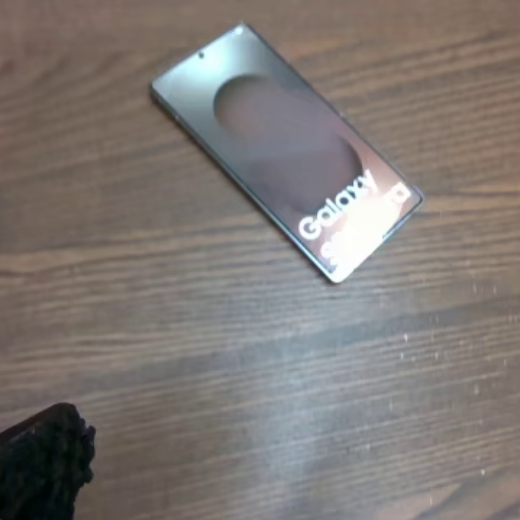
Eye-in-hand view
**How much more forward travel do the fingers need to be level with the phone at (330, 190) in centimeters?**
19.5cm

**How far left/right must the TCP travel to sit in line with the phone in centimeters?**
1.0cm to the right

